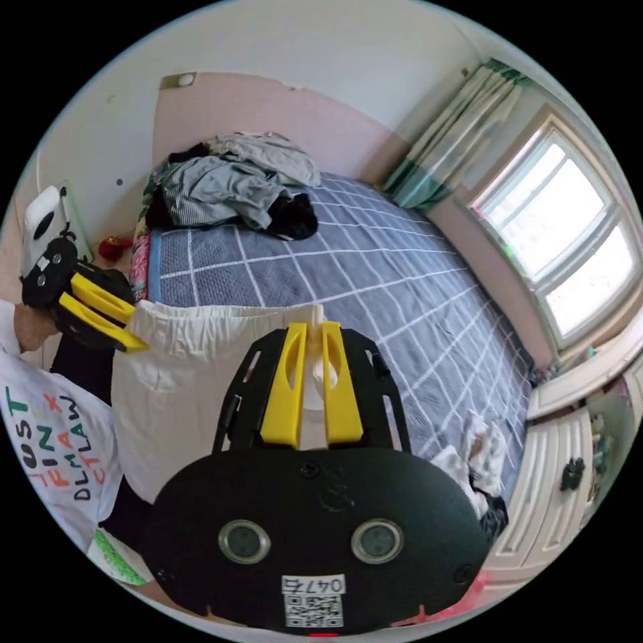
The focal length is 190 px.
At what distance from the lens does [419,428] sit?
45.9 centimetres

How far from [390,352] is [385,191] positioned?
1.545 metres

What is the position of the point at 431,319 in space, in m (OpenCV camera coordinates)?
(0.471, -0.031, 0.719)

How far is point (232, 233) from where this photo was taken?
0.515m

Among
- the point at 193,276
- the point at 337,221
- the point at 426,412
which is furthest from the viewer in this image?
the point at 337,221

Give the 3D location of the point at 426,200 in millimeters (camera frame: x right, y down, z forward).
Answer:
(925, -1108, 1276)

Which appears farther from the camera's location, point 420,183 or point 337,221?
point 420,183

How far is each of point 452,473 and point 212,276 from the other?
2.660 feet

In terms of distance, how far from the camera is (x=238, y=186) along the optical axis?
49.4 cm

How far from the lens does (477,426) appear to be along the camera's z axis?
50.2 centimetres

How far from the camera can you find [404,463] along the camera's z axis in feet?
0.146

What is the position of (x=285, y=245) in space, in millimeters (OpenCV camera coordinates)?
(-116, -267, 576)

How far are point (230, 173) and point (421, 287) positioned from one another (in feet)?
3.019

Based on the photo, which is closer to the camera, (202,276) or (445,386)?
(202,276)

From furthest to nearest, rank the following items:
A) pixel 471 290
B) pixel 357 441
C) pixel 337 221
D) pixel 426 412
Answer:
1. pixel 471 290
2. pixel 337 221
3. pixel 426 412
4. pixel 357 441

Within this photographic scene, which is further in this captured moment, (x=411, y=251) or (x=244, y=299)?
(x=411, y=251)

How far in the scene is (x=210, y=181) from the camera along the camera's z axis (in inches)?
16.41

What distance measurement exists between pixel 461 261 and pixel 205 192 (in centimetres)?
177.1

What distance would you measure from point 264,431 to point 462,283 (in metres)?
1.469

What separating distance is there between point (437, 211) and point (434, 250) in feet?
1.847

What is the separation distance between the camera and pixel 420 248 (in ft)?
3.370

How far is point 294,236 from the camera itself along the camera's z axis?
0.593 m

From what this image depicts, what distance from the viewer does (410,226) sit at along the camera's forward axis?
1171mm
